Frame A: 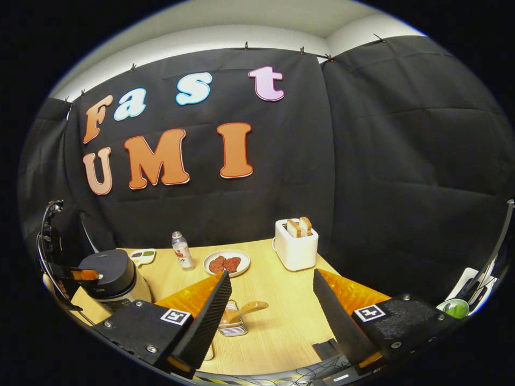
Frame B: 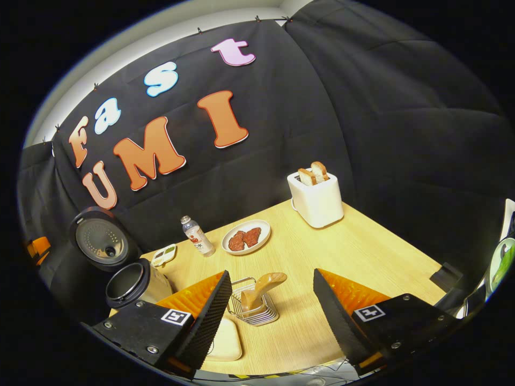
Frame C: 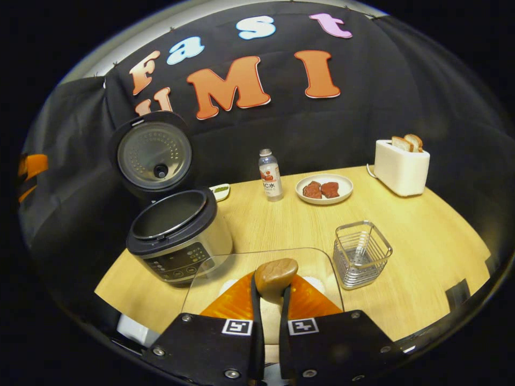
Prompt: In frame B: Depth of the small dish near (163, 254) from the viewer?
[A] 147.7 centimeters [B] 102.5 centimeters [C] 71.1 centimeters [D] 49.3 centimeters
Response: C

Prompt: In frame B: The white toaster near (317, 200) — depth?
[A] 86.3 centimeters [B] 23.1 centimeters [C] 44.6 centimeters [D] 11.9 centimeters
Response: C

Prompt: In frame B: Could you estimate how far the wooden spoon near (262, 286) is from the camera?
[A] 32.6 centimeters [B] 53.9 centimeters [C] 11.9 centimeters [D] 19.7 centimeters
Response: D

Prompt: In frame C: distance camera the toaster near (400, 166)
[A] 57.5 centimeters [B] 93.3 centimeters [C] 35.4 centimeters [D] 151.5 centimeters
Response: C

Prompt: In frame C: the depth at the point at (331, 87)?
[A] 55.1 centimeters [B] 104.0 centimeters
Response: A

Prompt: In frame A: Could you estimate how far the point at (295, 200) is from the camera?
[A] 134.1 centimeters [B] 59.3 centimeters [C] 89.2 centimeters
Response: C

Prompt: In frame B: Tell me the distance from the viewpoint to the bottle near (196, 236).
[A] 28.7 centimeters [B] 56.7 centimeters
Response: B

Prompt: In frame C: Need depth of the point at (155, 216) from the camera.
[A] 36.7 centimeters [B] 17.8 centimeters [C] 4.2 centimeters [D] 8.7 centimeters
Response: A

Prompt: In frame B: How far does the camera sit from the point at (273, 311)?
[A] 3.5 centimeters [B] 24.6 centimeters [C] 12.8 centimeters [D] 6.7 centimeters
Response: B

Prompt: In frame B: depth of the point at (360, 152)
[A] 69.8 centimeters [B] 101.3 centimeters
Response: A

